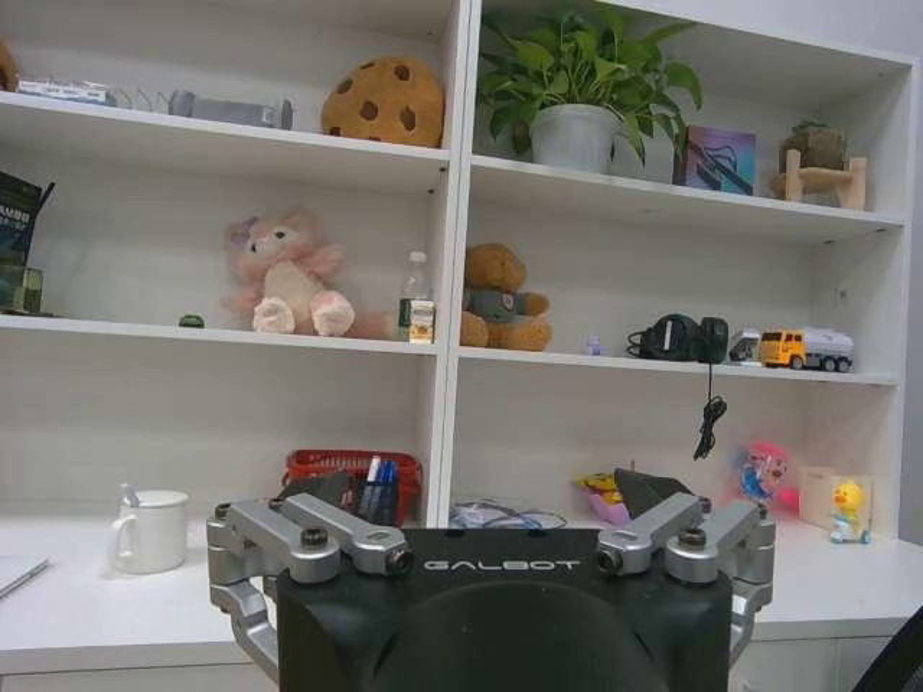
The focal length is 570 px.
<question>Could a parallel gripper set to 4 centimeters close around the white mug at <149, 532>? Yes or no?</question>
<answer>no</answer>
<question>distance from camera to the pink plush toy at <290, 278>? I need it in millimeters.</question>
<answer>1065 millimeters</answer>
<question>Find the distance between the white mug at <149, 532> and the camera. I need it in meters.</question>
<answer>0.766 meters</answer>
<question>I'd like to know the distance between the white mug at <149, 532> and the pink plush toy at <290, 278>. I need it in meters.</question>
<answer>0.497 meters</answer>
